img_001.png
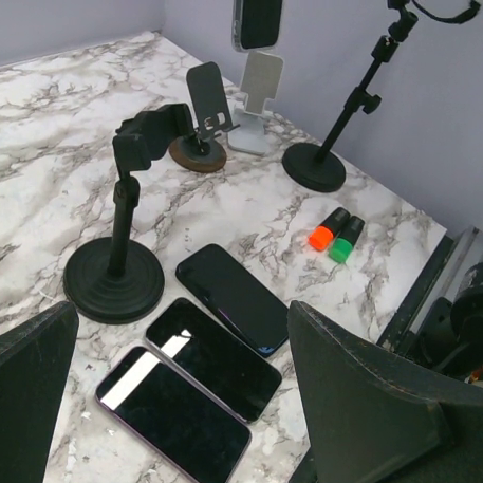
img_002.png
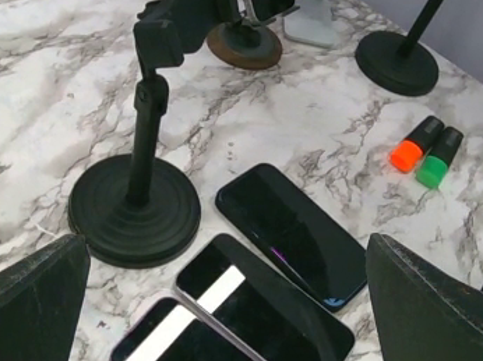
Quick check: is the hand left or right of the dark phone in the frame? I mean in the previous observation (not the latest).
Right
